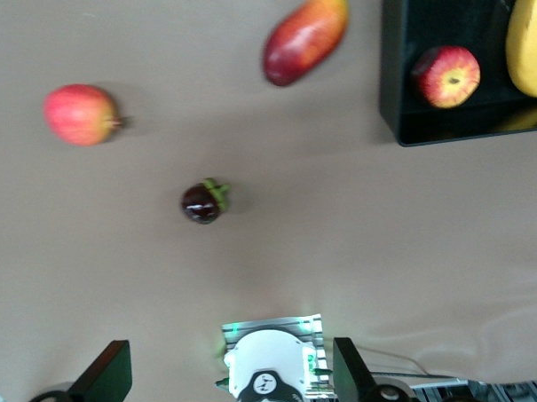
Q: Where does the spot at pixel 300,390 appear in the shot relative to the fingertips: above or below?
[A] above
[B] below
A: [B] below
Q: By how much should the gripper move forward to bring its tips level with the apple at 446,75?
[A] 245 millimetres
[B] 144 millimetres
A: [A] 245 millimetres
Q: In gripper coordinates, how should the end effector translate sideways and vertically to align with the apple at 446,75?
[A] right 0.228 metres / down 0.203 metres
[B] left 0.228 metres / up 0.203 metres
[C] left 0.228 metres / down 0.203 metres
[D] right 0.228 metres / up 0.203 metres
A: [D] right 0.228 metres / up 0.203 metres
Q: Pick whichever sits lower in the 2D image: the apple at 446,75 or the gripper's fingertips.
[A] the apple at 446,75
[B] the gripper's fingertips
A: [B] the gripper's fingertips
